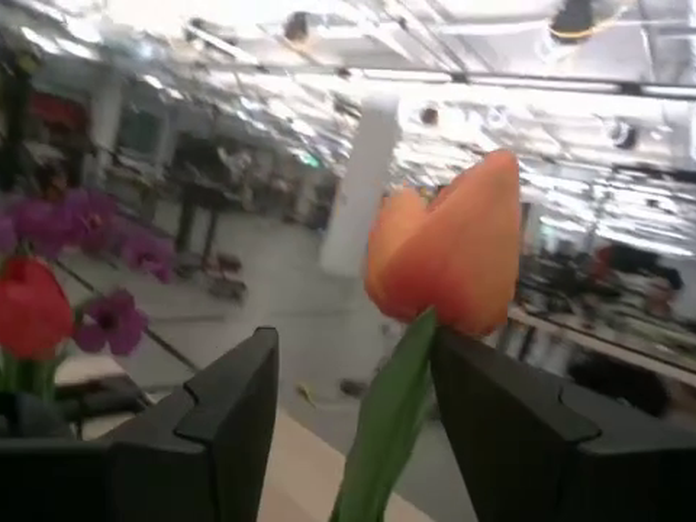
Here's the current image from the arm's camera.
Question: Find the distance between the spot at <408, 36> and the camera.
Answer: 4.36 meters

Question: distance between the spot at <422, 476> and the spot at <395, 61>?
Answer: 3.64 meters

Question: Camera-to-spot at <371, 155> range?
Answer: 4.69 meters

